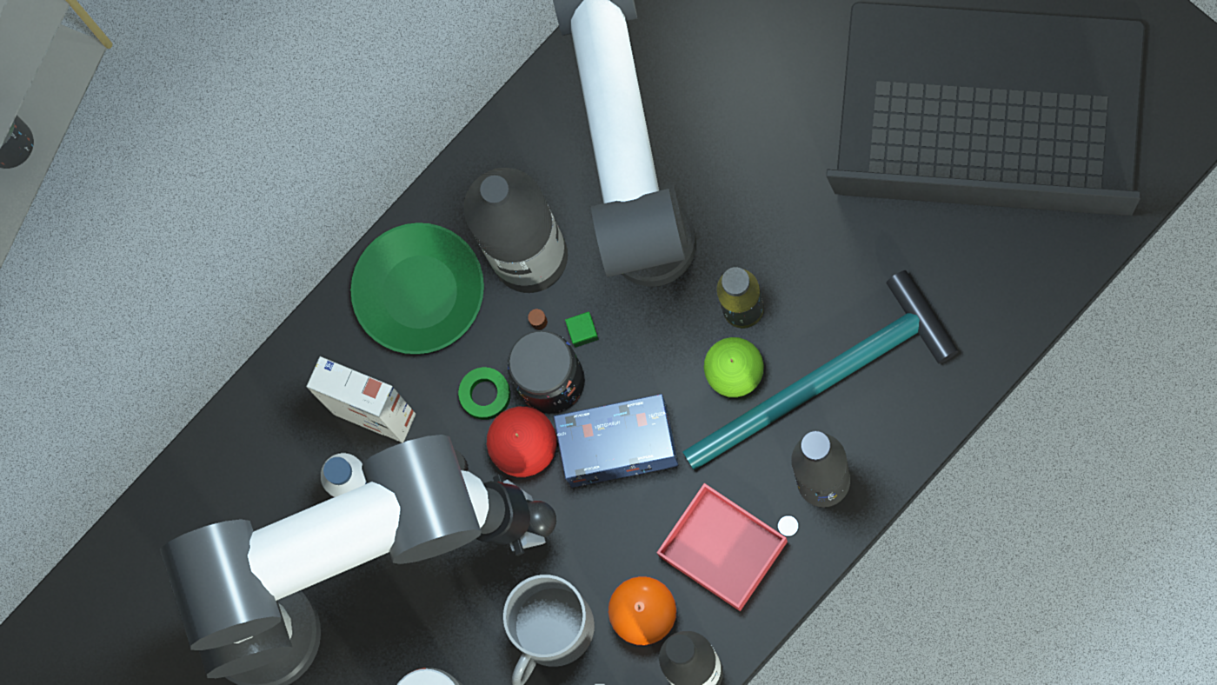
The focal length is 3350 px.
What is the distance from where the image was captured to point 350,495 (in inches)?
136.69

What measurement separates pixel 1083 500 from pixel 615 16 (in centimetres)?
126.8

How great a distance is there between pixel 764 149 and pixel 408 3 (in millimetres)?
1048

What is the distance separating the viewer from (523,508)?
3.617 m

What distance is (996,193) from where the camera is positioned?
3.656 metres

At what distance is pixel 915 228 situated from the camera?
3817mm

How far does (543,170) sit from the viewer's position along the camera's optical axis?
12.711 ft

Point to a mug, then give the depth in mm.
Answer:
(547, 623), 3763 mm

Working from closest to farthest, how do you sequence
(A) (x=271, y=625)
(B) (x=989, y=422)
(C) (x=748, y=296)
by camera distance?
(A) (x=271, y=625)
(C) (x=748, y=296)
(B) (x=989, y=422)

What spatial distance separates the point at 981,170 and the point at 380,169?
1.171 metres

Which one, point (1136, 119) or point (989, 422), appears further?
point (989, 422)

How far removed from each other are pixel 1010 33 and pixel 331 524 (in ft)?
3.286

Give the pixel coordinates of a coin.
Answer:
(788, 526)

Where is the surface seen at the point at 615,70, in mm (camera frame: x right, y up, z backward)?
(8, 287, -3536)

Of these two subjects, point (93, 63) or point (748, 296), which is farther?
point (93, 63)

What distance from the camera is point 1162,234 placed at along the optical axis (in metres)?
4.583

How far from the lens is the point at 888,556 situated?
14.863ft

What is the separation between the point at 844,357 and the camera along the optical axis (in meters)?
3.770

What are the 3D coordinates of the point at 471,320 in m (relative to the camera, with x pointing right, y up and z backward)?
(-0.156, 0.025, -3.822)
